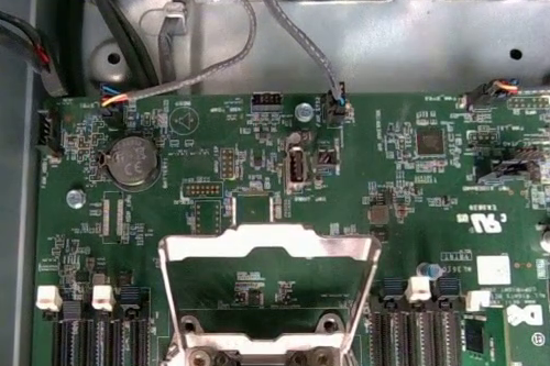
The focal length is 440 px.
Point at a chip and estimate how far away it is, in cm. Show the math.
Pixel: (429, 137)
Endpoints: (431, 128), (431, 155)
Apparent size = 155 - 128 = 27 px
Actual size ≈ 1.2 cm
Distance = focal length * actual size / apparent size = 440 * 1.2 / 27 = 19.6 cm
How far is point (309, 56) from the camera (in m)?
0.200
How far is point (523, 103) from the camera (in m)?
0.180
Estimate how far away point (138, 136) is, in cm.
18.0
